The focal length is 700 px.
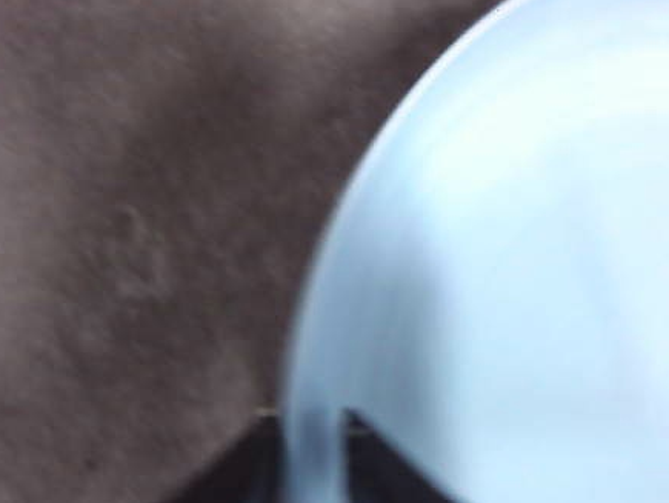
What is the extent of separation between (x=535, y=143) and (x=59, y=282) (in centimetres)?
12.1

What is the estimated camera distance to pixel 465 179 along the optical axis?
17.0cm

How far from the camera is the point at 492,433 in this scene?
16.6cm

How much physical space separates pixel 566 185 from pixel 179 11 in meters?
0.108

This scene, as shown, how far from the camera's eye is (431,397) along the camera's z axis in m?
0.164

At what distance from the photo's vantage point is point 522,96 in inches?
6.81

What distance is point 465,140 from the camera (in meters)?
0.170

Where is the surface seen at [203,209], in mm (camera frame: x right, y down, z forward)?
(-33, -10, 174)

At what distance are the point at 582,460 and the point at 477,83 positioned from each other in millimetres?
94

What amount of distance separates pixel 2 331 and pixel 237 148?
72 mm

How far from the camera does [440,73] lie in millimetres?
164

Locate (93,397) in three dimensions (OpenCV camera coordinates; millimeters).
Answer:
(-57, 35, 163)

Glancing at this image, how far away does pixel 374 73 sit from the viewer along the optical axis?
18.6cm

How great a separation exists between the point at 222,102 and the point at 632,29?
103 mm

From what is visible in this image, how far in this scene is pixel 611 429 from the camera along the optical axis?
171mm

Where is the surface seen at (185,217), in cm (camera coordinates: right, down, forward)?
(-3.7, -0.8, 17.3)

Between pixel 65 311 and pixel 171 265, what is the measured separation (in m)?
0.027

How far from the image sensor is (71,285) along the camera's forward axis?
167mm
